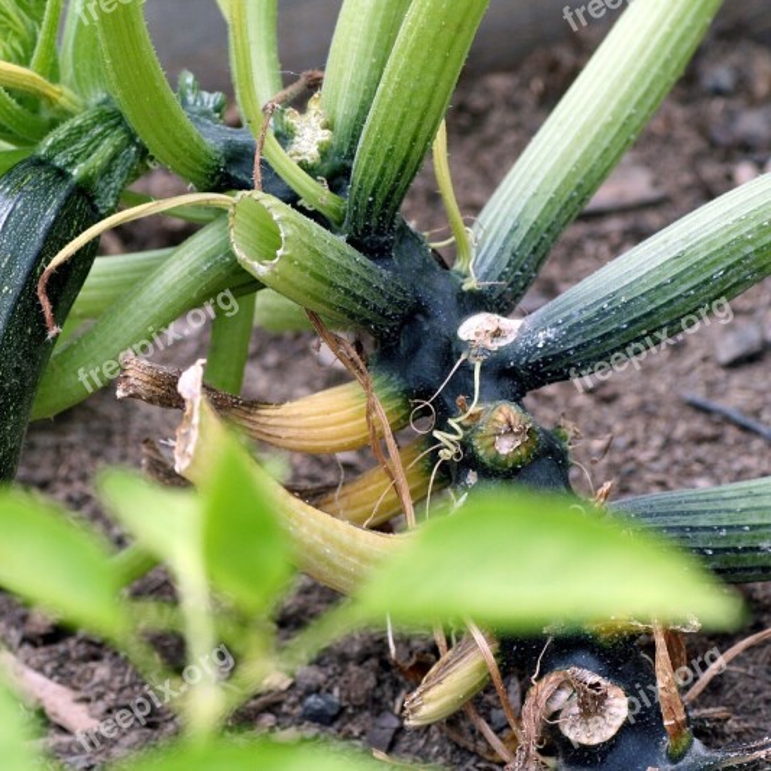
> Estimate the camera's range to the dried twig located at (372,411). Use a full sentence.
The distance from the camera to the dried twig located at (372,411) is 52.1 centimetres.
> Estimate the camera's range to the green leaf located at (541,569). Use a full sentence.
The distance from the camera to the green leaf located at (541,569) is 28.9 centimetres.
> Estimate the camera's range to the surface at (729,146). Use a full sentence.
The distance from the camera to the surface at (729,146) is 80.0 centimetres.
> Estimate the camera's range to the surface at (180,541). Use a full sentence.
The distance from the camera to the surface at (180,541) is 30.9 centimetres.
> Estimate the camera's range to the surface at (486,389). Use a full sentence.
The distance from the camera to the surface at (486,389) is 52.5 centimetres.
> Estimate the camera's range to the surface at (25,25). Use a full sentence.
The distance from the camera to the surface at (25,25) is 56.3 centimetres.
